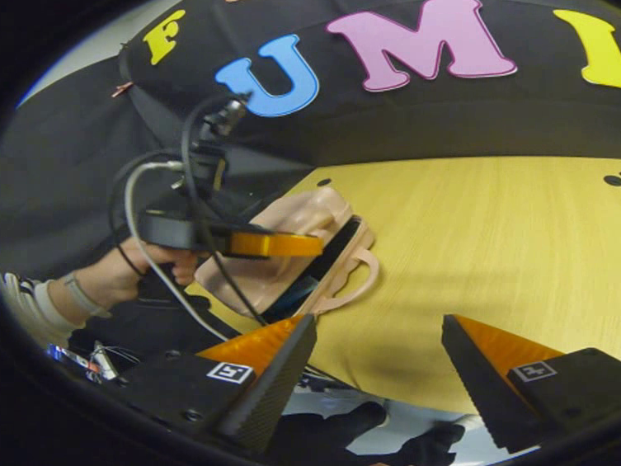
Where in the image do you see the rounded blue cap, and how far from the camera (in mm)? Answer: I'd need a view that shows the rounded blue cap, and this one doesn't.
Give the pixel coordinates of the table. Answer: (543, 265)
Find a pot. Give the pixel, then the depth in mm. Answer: This image doesn't seem to have a pot in it.
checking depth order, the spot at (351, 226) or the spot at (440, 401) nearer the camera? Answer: It's the spot at (440, 401).
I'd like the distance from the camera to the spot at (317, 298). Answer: 395 mm, roughly.
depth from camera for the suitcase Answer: Roughly 338 mm from the viewpoint.
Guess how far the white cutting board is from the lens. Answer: I can't tell, because I don't see any white cutting board.
